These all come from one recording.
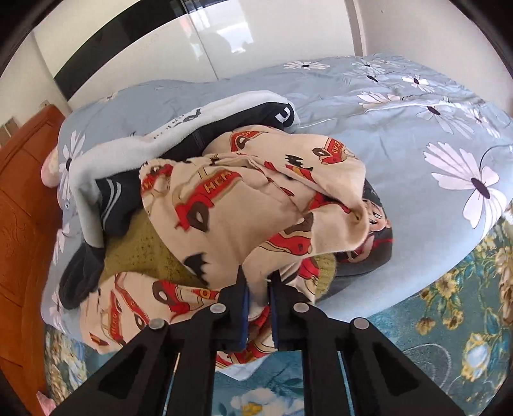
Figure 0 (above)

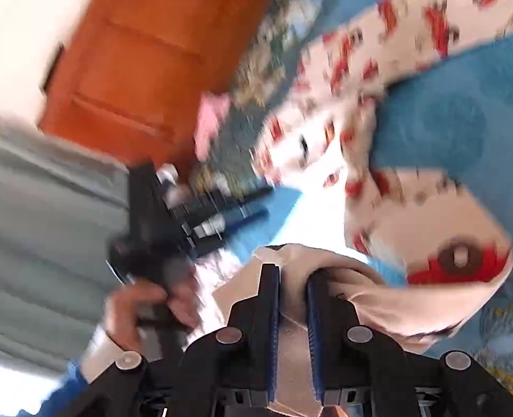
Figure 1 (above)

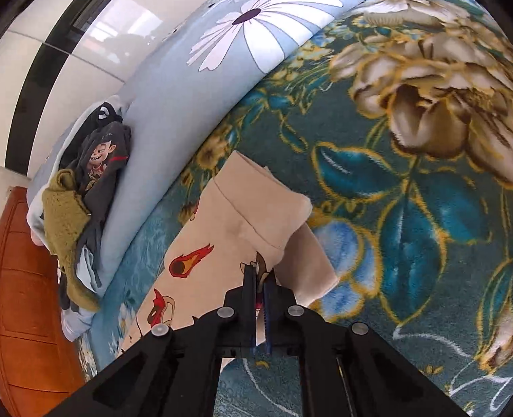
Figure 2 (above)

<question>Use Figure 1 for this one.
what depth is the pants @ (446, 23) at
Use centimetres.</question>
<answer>26.8</answer>
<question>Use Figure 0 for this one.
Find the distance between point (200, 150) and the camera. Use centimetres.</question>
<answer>25.3</answer>
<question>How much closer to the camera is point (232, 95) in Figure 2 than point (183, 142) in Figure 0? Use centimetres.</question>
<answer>4.5</answer>
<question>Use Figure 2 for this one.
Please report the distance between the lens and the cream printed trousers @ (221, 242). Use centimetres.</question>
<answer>15.2</answer>
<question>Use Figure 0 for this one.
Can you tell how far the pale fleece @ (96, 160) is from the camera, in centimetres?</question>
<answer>19.4</answer>
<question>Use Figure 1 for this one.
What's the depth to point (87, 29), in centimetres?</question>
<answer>84.6</answer>
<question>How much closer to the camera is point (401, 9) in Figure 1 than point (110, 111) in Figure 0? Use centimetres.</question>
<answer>13.1</answer>
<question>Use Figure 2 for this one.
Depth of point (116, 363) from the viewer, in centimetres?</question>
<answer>4.4</answer>
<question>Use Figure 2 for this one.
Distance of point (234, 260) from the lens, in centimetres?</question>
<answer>13.9</answer>
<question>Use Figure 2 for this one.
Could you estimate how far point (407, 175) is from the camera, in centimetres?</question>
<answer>9.6</answer>
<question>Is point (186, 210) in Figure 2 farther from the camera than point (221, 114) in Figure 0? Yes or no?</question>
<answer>No</answer>
